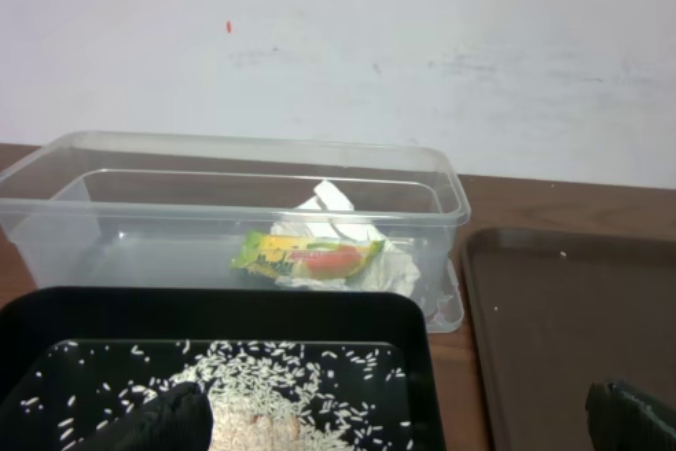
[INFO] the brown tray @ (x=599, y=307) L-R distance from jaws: 180 millimeters right
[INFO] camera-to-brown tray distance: 396 millimeters
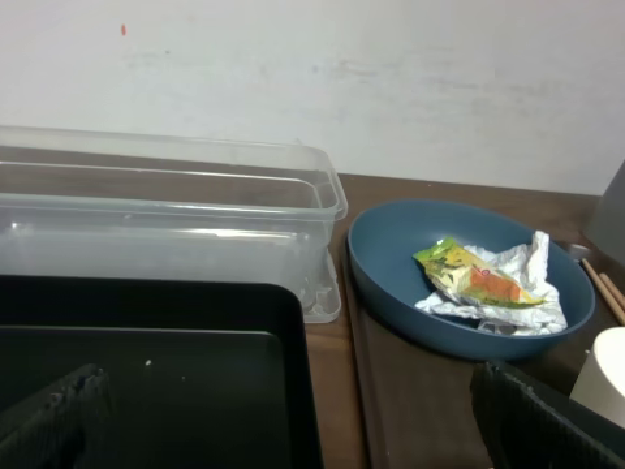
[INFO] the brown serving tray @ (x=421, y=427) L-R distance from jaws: 85 millimeters right
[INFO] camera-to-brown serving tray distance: 269 millimeters
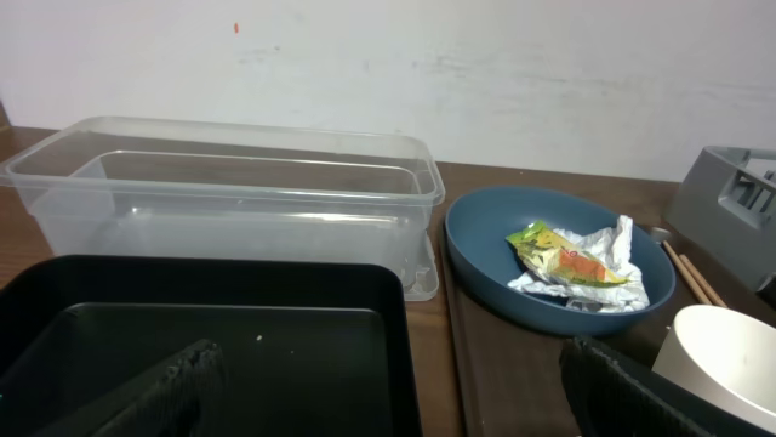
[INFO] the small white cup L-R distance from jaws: 200 millimeters right
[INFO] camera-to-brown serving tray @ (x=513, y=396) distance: 271 millimeters
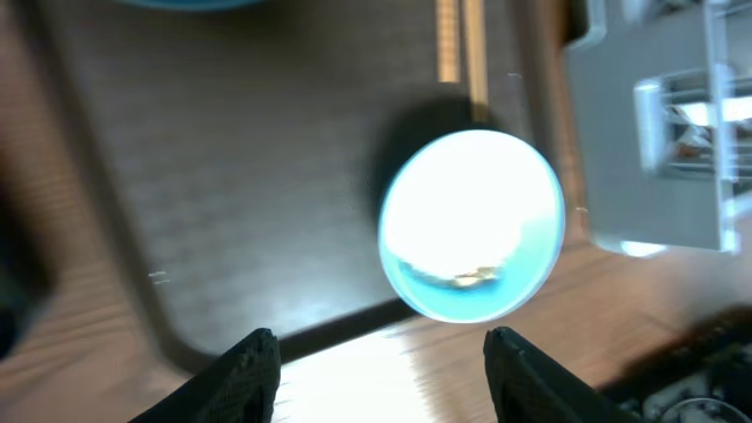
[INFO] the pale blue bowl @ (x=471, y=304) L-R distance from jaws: 63 millimeters right
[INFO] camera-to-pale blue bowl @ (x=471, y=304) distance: 256 millimeters
